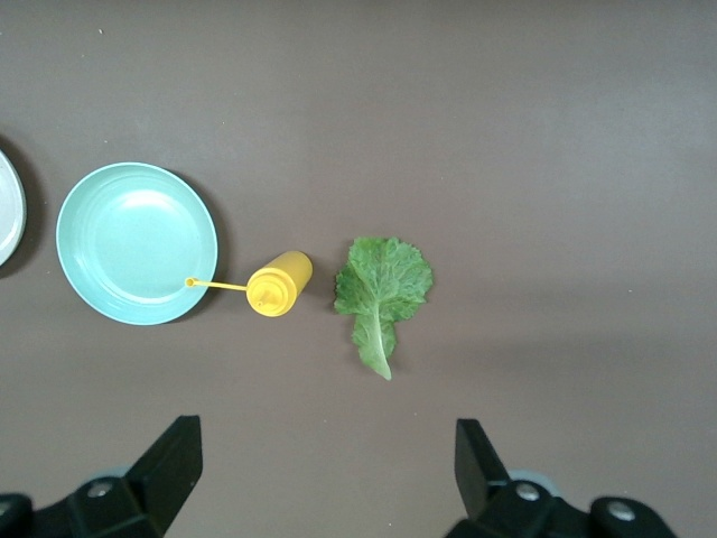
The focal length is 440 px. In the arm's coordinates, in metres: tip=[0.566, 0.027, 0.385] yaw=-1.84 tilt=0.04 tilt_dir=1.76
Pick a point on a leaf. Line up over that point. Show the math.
Leaf: pixel (384, 280)
Where the gripper would land: (360, 279)
Error right in the image ≈ 0.029 m
Error up in the image ≈ -0.001 m
Image right, in the arm's axes = (cos(yaw), sin(yaw)) = (cos(-1.84), sin(-1.84)) = (-0.266, -0.964)
Image up, in the arm's axes = (-sin(yaw), cos(yaw)) = (0.964, -0.266)
Move = error right * image right + error up * image up = 0.029 * (-0.266, -0.964) + (-0.001) * (0.964, -0.266) = (-0.009, -0.028) m
Goal = tip + move = (0.566, 0.027) + (-0.009, -0.028) = (0.557, -0.001) m
Length of the move = sqrt((-0.009)^2 + (-0.028)^2) = 0.029 m
Lined up to begin with (within 0.02 m)? 0.029 >= 0.02, so no
